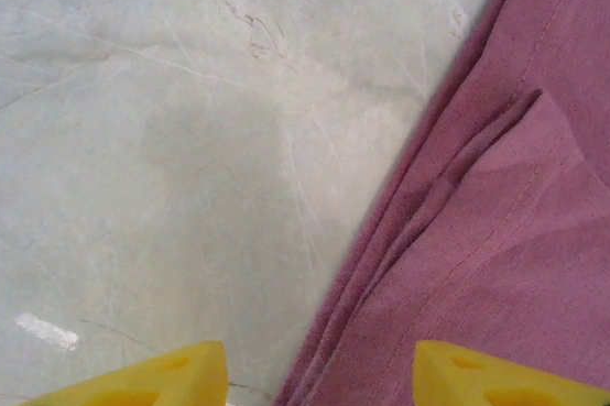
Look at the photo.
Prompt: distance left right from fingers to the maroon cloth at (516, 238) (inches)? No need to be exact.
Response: 2 inches to the right

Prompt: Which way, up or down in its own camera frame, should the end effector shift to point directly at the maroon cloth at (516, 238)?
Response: up

